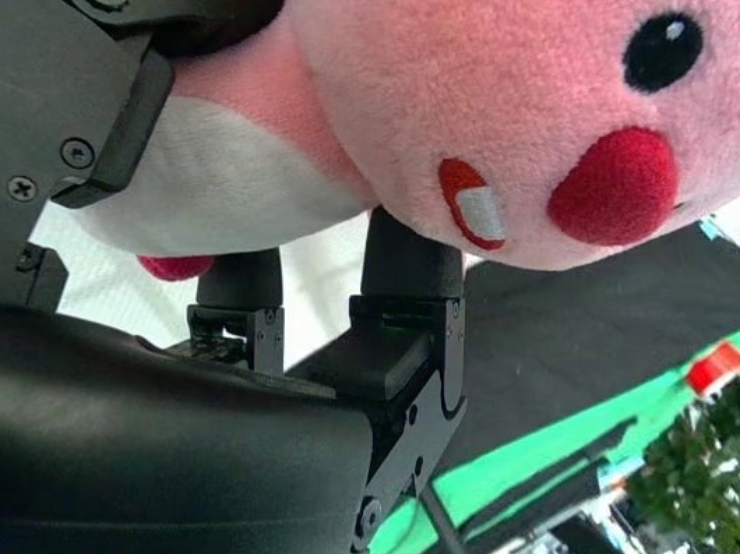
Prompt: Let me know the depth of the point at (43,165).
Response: Its depth is about 6.4 cm.

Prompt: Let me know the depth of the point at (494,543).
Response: Its depth is about 104.5 cm.

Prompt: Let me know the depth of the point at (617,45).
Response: Its depth is about 6.4 cm.

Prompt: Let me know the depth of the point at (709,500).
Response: Its depth is about 260.5 cm.

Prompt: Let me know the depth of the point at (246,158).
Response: Its depth is about 8.6 cm.

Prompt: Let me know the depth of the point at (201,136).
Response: Its depth is about 8.4 cm.

